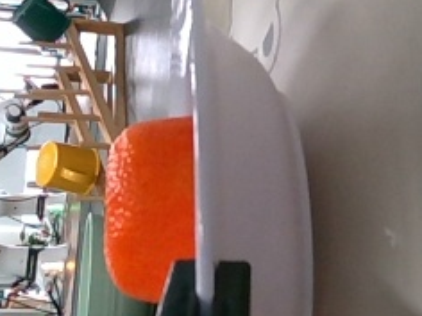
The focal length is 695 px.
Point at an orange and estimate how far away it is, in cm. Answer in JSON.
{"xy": [151, 208], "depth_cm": 20.5}
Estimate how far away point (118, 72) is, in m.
1.06
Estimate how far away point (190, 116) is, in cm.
22.1
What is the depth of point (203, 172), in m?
0.16
